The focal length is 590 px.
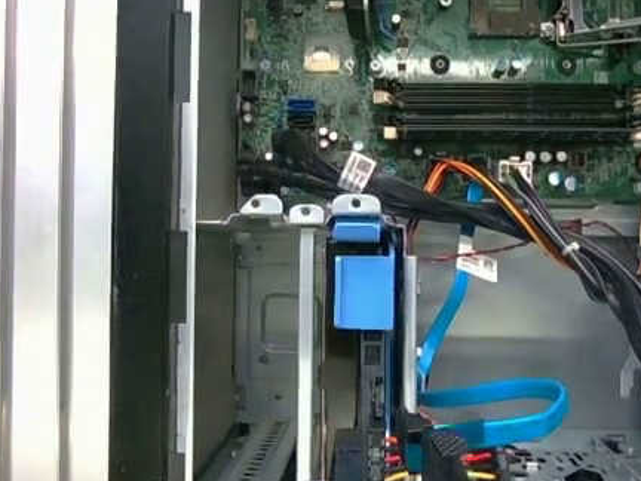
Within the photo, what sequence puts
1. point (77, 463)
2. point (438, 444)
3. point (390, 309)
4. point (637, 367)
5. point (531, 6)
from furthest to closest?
point (77, 463) → point (531, 6) → point (637, 367) → point (390, 309) → point (438, 444)

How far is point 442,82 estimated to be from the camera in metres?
0.35

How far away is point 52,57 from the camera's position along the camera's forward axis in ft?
1.29

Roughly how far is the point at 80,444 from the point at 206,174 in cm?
21.7

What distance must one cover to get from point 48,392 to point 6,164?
0.15 m

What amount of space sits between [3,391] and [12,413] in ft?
0.05

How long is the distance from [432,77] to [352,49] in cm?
5.1

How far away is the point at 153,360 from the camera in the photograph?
0.20 metres

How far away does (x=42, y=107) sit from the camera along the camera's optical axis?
39.3 cm

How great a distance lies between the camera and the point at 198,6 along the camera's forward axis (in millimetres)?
206

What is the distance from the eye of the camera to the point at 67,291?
0.39 metres

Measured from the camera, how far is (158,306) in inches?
7.92

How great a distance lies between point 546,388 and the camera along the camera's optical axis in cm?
21.9

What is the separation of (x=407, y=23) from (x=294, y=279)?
0.17 m

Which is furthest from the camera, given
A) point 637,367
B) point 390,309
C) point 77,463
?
point 77,463

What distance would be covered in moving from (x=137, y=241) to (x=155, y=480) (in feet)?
0.26

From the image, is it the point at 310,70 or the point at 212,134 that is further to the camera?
the point at 310,70

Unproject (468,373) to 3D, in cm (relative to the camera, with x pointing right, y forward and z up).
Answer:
(9.2, 36.1, -8.2)

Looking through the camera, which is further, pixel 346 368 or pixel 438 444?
pixel 346 368

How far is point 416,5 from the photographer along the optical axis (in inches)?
13.75

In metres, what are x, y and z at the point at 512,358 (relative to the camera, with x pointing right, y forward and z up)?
(0.119, 0.358, -0.073)

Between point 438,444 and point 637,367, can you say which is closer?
point 438,444

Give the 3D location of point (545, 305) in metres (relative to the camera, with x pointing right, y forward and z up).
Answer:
(0.139, 0.357, -0.040)
